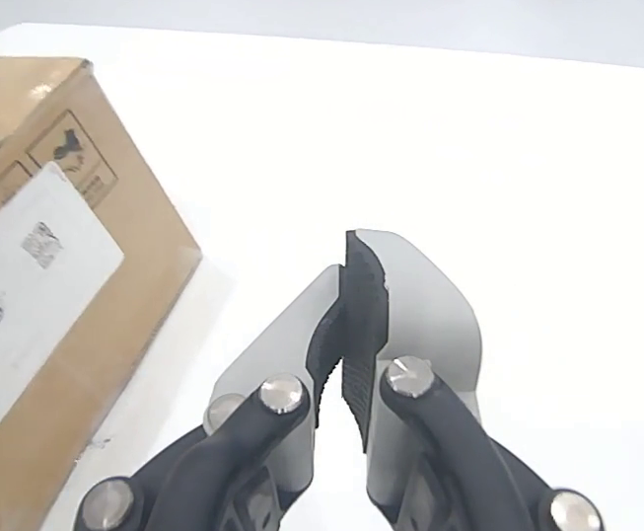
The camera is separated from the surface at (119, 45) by 612 mm.
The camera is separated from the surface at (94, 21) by 2127 mm.
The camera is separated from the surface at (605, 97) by 395 mm.
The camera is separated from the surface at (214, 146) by 454 mm.
